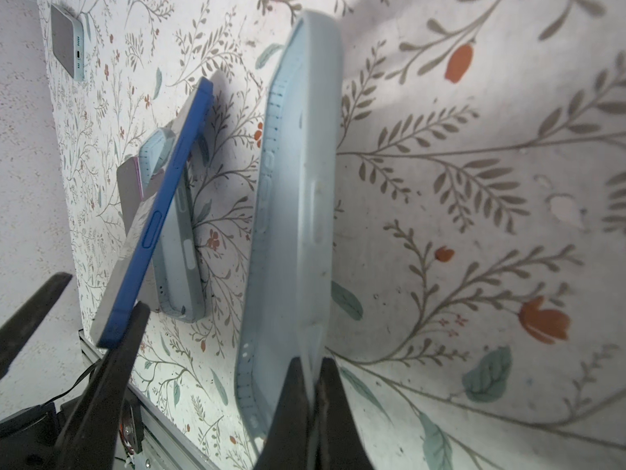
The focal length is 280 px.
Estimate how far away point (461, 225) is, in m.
0.10
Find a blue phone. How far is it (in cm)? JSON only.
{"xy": [118, 301], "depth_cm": 12.7}
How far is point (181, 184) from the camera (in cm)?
21.4
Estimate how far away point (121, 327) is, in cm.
12.3
